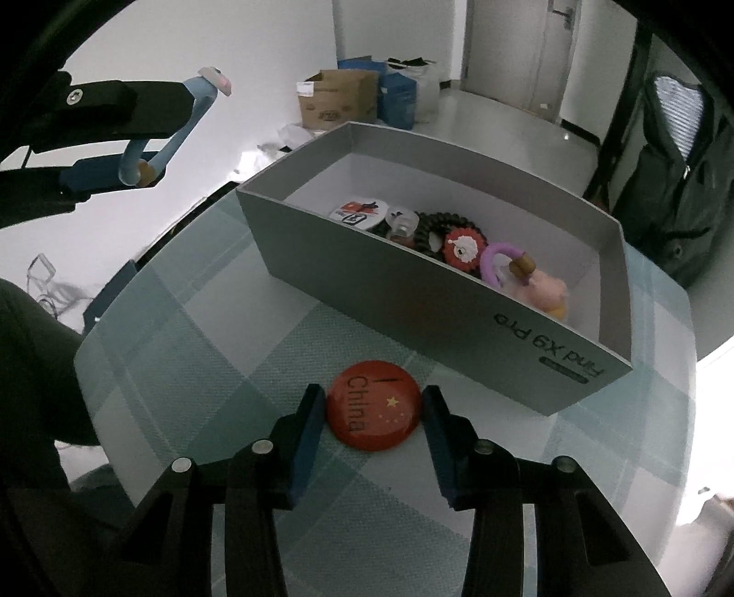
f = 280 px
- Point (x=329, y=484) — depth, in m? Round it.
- 0.11 meters
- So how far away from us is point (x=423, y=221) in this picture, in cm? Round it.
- 16 centimeters
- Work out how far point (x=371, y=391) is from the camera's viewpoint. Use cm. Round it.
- 12 centimeters
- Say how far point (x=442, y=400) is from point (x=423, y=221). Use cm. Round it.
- 11 centimeters
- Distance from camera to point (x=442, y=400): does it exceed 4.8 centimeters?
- Yes
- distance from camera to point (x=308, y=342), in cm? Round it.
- 14 centimeters
